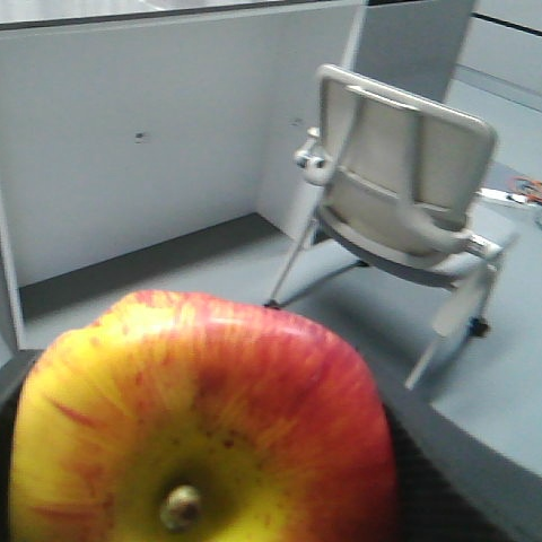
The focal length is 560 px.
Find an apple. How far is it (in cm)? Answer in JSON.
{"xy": [193, 417], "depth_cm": 8.9}
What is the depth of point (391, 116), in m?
1.169
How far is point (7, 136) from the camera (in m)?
1.545
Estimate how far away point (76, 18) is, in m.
1.180
